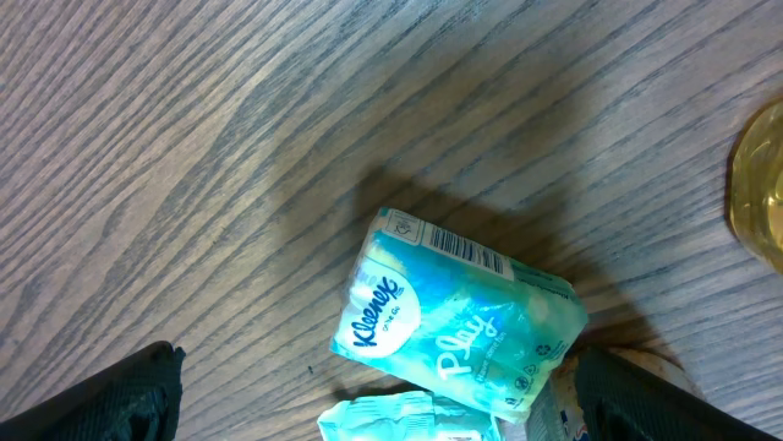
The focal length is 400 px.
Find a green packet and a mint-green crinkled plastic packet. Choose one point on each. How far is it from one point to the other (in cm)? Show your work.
Green packet: pixel (417, 415), depth ~ 18.1 cm
Mint-green crinkled plastic packet: pixel (460, 320), depth ~ 12.0 cm
Gap across the image ~ 6.0 cm
Depth gap = 18.1 - 12.0 = 6.1 cm
Total distance = sqrt(gap across the image**2 + depth gap**2) = sqrt(6.0**2 + 6.1**2) = 8.6 cm
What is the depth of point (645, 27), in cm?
11.3
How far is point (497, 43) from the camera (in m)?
0.121
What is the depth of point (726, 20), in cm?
11.0
